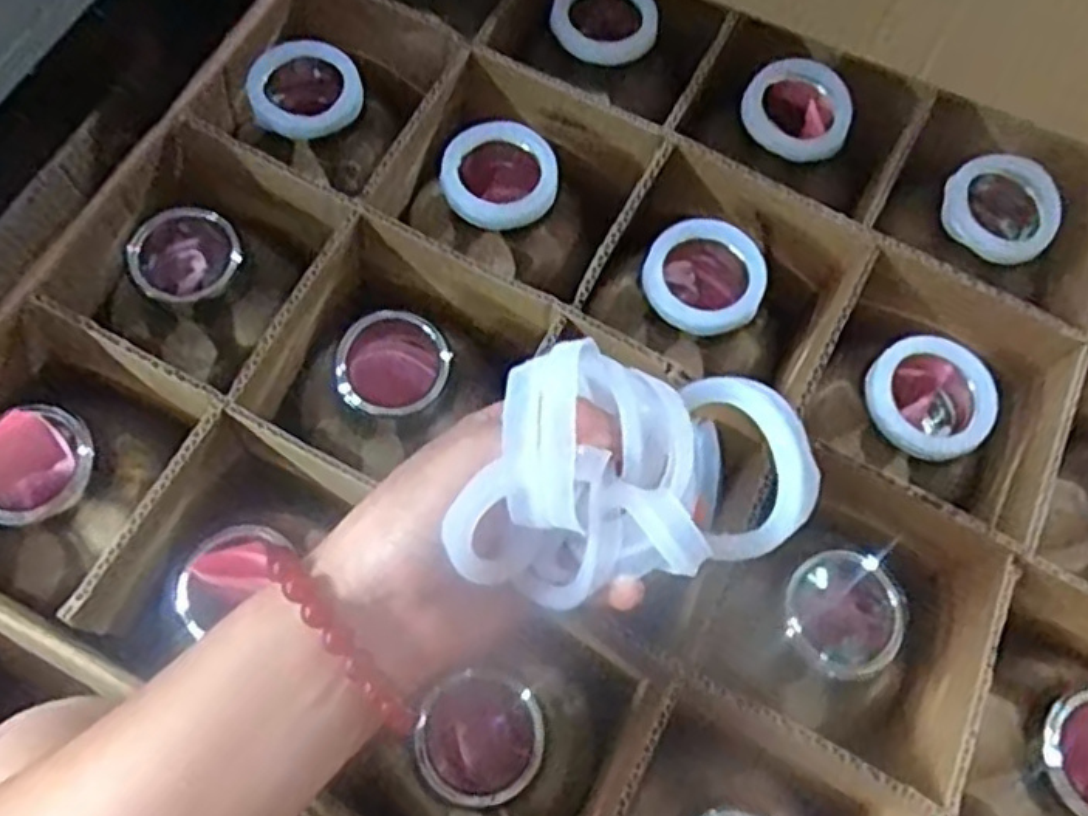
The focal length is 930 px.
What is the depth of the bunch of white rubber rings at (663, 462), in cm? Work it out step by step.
Edge pixels: (450, 505), (816, 505)
True span ≈ 11.3 cm
Span in the image = 816 - 450 = 366 px
Depth = focal length · true span / span in the image = 930 · 11.3 / 366 = 28.7 cm
